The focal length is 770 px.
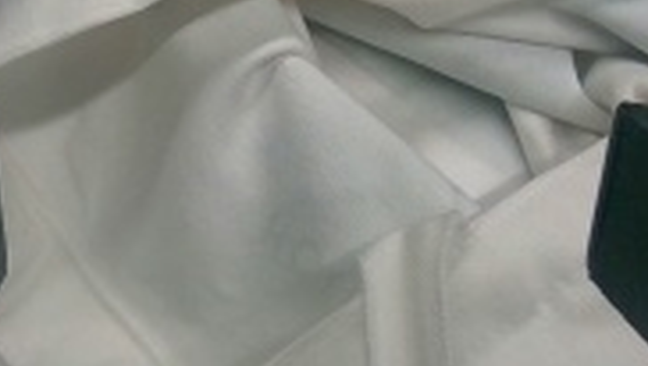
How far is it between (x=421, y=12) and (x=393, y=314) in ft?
0.458

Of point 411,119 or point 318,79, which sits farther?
point 411,119

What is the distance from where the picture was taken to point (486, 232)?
6.92 inches

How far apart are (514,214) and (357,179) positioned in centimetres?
3.7

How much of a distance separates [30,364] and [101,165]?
0.195 feet

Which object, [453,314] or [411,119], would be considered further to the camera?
[411,119]

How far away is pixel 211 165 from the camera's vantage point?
19.5 cm

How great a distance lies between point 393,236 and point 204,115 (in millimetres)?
64

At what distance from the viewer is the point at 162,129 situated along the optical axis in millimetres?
206

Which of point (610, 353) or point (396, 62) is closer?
point (610, 353)

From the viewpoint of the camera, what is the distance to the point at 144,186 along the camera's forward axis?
0.207 metres

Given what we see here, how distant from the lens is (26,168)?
8.50 inches

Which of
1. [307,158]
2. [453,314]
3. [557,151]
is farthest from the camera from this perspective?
[557,151]

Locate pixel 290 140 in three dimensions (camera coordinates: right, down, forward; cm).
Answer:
(-0.9, -1.1, 19.3)

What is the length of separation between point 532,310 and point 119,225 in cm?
10.9

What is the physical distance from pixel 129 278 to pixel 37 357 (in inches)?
1.24

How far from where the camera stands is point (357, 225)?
18.5cm

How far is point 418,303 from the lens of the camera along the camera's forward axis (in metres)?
0.147

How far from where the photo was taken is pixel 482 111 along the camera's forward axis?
0.932ft

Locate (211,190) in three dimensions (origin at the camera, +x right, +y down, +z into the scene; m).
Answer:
(-0.029, 0.002, 0.195)

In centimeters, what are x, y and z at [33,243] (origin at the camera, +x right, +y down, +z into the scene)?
(-8.0, 1.7, 20.6)

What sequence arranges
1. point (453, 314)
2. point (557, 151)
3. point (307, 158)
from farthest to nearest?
point (557, 151) > point (307, 158) > point (453, 314)

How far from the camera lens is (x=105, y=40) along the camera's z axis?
0.208 meters
